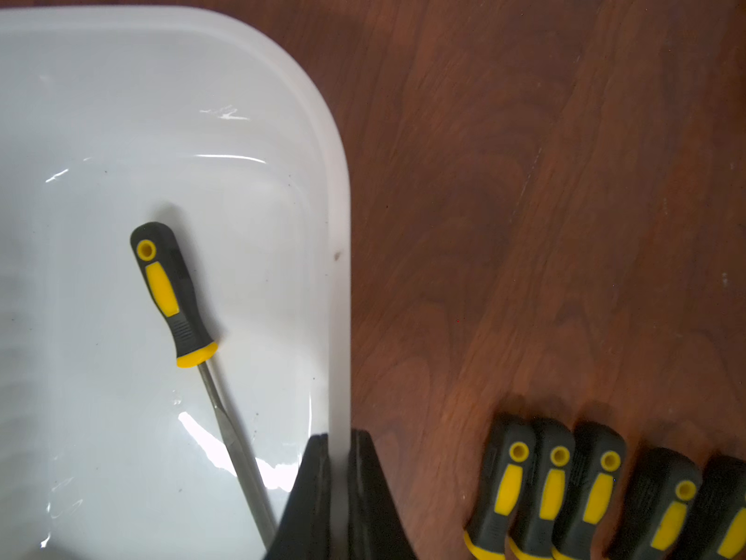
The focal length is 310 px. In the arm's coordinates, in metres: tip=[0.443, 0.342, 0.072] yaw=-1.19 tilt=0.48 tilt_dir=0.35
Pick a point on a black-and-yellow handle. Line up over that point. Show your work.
Black-and-yellow handle: at (154, 243)
Going straight down, the gripper lands at: (344, 392)
Error right in the picture ≈ -0.082 m
Error up in the picture ≈ 0.064 m
Picture right, in the arm's axes = (cos(yaw), sin(yaw)) = (cos(-1.19), sin(-1.19)) = (0.372, -0.928)
Picture up, in the arm's axes = (-sin(yaw), cos(yaw)) = (0.928, 0.372)
Move = error right · picture right + error up · picture up = -0.082 · (0.372, -0.928) + 0.064 · (0.928, 0.372) = (0.029, 0.100) m
Goal = tip + move = (0.443, 0.342) + (0.029, 0.100) = (0.472, 0.442) m
Distance to move = √(0.029² + 0.100²) = 0.104 m
Lined up already (within 0.02 m)? 0.104 ≥ 0.02, so no
